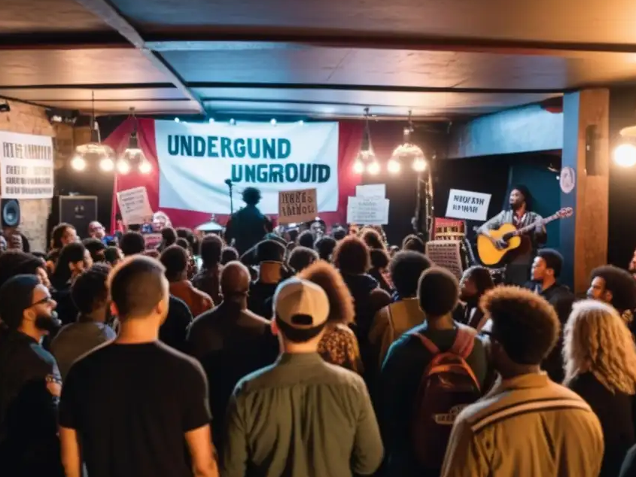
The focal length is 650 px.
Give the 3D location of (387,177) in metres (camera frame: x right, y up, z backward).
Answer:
(1.38, 1.19, -12.92)

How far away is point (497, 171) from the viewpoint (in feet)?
41.7

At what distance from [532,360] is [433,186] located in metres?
10.7

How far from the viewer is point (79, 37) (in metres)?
5.51

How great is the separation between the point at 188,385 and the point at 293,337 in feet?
1.43

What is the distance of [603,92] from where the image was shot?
782cm

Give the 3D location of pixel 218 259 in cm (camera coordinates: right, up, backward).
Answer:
(-87, -19, -571)

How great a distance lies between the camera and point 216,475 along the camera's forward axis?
2556 millimetres

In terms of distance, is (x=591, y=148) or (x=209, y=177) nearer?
(x=591, y=148)

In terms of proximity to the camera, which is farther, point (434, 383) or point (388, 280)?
point (388, 280)

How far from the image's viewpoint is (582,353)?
10.2 feet

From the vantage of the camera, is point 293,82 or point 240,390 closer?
point 240,390

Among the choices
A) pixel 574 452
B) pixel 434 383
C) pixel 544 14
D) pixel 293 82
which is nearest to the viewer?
pixel 574 452

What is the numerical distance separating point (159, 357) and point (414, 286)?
217cm

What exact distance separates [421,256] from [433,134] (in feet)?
28.3

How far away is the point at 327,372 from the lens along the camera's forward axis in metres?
2.56

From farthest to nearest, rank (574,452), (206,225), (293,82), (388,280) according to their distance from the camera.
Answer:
(206,225), (293,82), (388,280), (574,452)

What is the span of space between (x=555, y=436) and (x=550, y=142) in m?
7.46

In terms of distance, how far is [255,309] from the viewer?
4.86m

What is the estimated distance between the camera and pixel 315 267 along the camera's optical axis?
379 cm

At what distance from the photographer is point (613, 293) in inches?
187

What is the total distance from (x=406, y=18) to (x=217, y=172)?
7303 millimetres

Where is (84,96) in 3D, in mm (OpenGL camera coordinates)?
(-3306, 2010, -9118)
